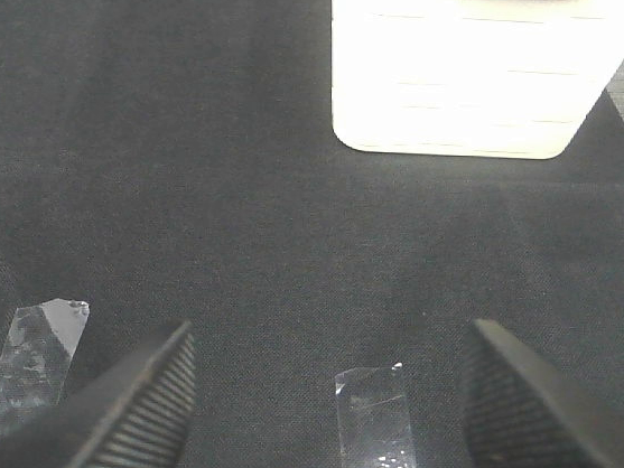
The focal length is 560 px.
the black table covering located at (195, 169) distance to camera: 18.4 inches
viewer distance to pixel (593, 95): 16.4 inches
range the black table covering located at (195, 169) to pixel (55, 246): 4.7 inches
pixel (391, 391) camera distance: 14.0 inches
